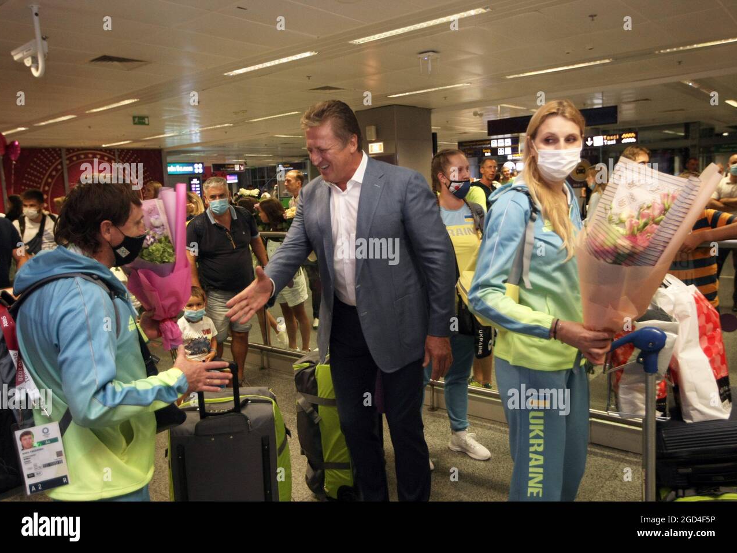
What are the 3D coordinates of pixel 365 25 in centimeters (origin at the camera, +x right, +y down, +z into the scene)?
(-3, -284, 642)

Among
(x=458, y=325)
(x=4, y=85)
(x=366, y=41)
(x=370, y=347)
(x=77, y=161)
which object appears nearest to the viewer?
(x=370, y=347)

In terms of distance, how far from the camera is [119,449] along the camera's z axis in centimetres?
168

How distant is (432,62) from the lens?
8407 mm

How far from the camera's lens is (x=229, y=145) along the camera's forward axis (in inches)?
857

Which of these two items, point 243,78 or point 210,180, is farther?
point 243,78

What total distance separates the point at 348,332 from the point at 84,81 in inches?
330

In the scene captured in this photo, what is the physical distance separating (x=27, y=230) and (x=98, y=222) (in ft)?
21.5

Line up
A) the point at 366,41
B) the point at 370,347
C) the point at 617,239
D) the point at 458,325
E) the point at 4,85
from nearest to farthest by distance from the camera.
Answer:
the point at 617,239, the point at 370,347, the point at 458,325, the point at 366,41, the point at 4,85

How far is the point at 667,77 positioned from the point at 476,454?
10.1 meters

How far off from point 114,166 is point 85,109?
776 centimetres

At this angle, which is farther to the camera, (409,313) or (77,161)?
(77,161)

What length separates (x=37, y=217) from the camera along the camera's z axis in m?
7.28

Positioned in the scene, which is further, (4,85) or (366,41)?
(4,85)

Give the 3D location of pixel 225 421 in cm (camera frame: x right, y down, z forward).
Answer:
(-56, 57, 222)

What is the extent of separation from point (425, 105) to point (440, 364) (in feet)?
38.0

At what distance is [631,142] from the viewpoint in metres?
17.5

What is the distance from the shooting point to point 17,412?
1.64 meters

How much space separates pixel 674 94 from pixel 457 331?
12651mm

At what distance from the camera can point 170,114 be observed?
12.6 metres

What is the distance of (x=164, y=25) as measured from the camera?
5964 millimetres

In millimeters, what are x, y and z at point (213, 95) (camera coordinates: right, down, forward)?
(-2838, -3298, 10350)

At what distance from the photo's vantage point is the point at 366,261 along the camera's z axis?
212 centimetres
